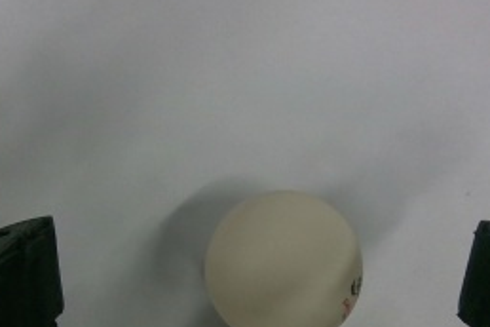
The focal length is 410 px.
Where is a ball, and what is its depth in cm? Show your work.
Location: (283, 269)
Edge pixels: (204, 269), (361, 269)
Span in pixels = 361 − 204 = 157 px
Real span ≈ 3.6 cm
Distance = focal length × real span / span in pixels = 410 × 3.6 / 157 = 9.4 cm
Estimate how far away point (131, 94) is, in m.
0.122
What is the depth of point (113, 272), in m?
0.124
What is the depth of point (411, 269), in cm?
13.0
